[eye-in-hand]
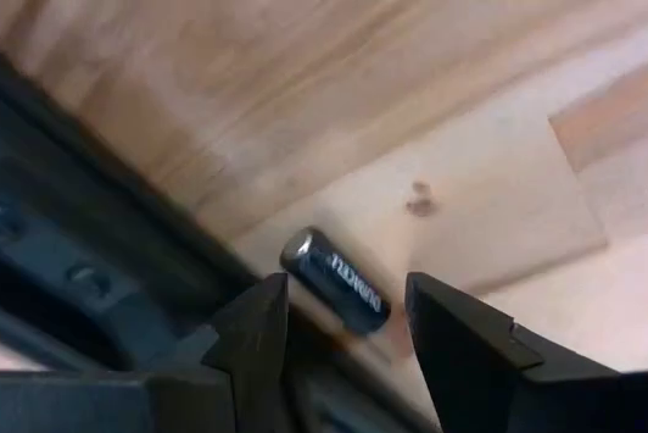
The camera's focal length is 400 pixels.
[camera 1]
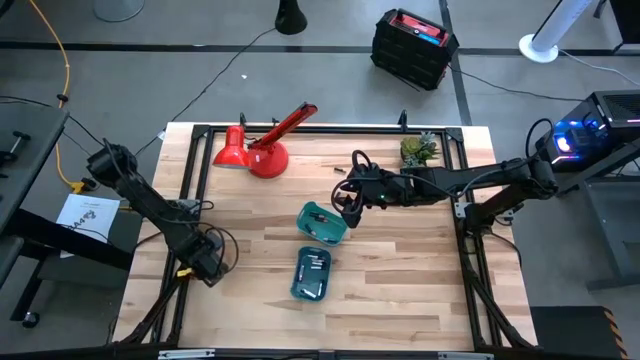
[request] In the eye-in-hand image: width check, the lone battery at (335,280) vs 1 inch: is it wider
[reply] No.
